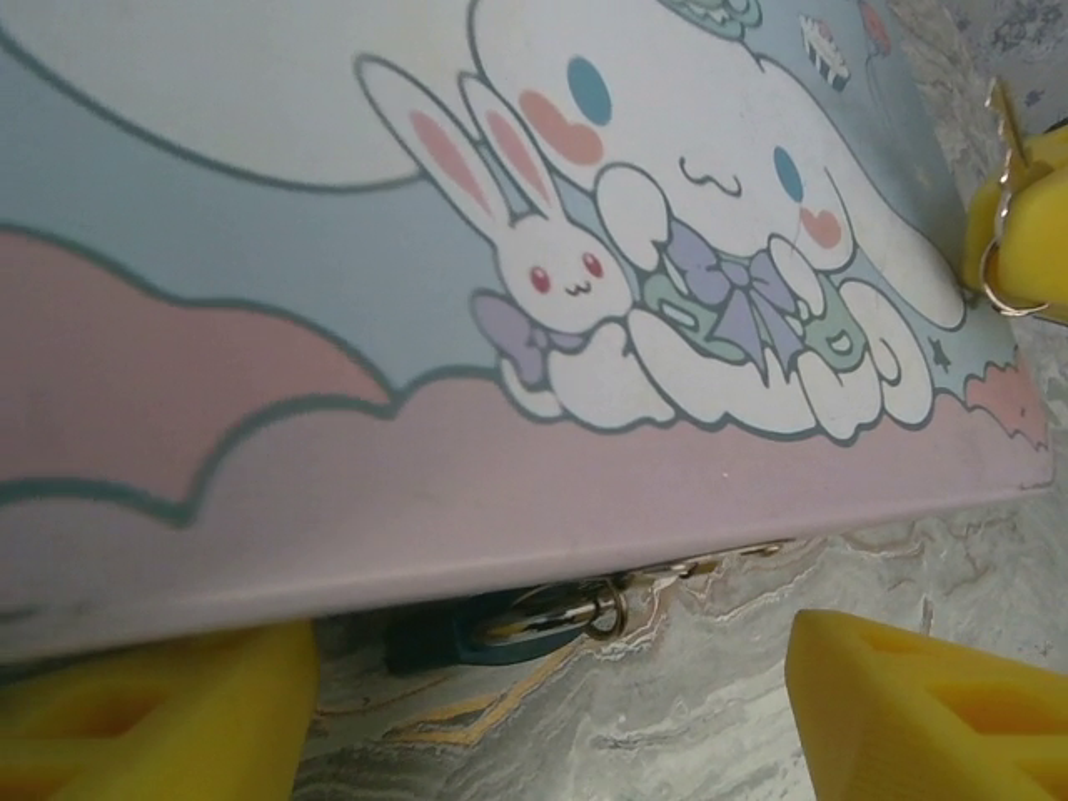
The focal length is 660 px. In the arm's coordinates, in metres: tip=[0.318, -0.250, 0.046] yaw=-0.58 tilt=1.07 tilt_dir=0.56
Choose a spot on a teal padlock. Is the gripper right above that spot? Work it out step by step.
Teal padlock: at (438, 643)
Where the gripper would land: (454, 656)
Gap right in the image ≈ -0.002 m
Gap up in the image ≈ 0.002 m
Image right, in the arm's axes = (cos(yaw), sin(yaw)) = (cos(-0.58), sin(-0.58)) = (0.836, -0.548)
Image up, in the arm's axes = (-sin(yaw), cos(yaw)) = (0.548, 0.836)
Move = gap right × image right + gap up × image up = -0.002 × (0.836, -0.548) + 0.002 × (0.548, 0.836) = (-0.001, 0.003) m
New position = tip + move = (0.318, -0.250) + (-0.001, 0.003) = (0.317, -0.247) m
Distance to move = √((-0.001)² + 0.003²) = 0.003 m
Lined up (within 0.02 m)? 0.003 < 0.02, so yes
